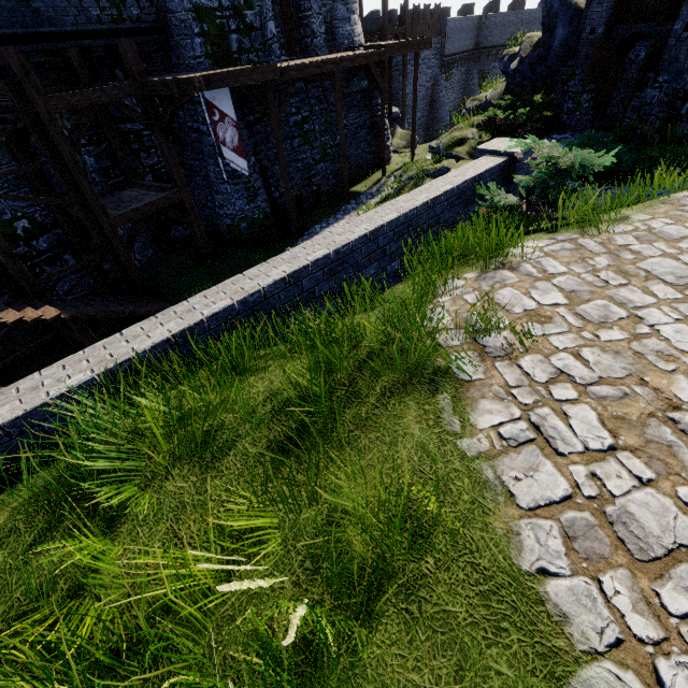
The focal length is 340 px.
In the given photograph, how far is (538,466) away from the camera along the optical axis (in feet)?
6.90

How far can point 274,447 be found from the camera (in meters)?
2.22

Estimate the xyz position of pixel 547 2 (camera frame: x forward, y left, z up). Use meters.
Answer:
(14.23, -8.42, 14.12)

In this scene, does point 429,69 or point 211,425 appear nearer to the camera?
point 211,425

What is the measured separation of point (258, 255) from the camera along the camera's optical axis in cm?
1461

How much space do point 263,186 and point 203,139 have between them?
287 centimetres

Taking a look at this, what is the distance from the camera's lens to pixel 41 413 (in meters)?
3.00

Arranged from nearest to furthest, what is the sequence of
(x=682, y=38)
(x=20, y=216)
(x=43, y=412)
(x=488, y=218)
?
(x=43, y=412) < (x=488, y=218) < (x=682, y=38) < (x=20, y=216)

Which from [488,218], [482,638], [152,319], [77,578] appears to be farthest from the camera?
[488,218]

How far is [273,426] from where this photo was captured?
2.55 meters

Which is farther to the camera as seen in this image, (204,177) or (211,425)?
(204,177)

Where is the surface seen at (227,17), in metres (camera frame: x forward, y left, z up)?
(12.88, 4.37, 12.22)

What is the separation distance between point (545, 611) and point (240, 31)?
1858 cm

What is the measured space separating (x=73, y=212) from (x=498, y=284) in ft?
44.6

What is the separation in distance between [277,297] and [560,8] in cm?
1839

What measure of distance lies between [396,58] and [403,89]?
232 centimetres

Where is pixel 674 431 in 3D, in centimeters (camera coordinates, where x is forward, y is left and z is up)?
(219, -210, -56)

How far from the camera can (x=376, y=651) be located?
1.54 m

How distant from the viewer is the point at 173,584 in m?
1.60

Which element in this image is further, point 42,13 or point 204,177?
point 204,177

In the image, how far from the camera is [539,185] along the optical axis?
5.33 meters

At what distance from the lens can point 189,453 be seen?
7.97 ft

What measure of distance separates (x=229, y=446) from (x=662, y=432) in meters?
2.86
